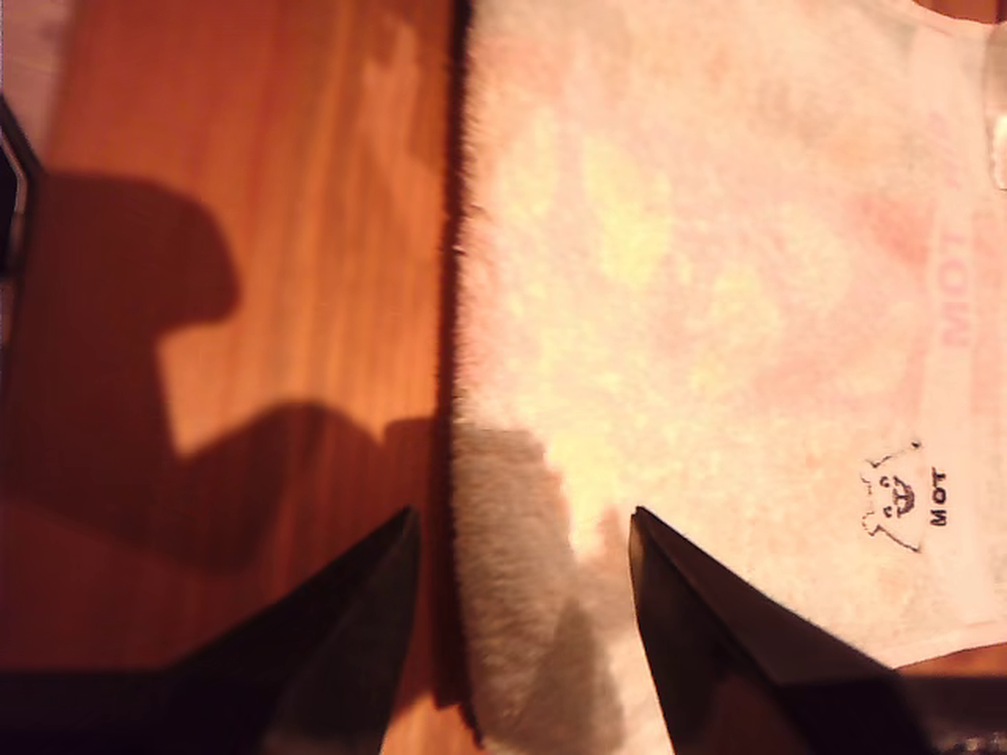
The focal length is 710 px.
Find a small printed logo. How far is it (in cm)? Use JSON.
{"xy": [907, 488], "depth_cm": 24.4}
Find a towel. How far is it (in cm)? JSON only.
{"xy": [732, 302], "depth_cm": 21.0}
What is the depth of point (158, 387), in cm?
13.8
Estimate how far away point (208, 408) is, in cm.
14.2
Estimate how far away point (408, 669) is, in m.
0.157
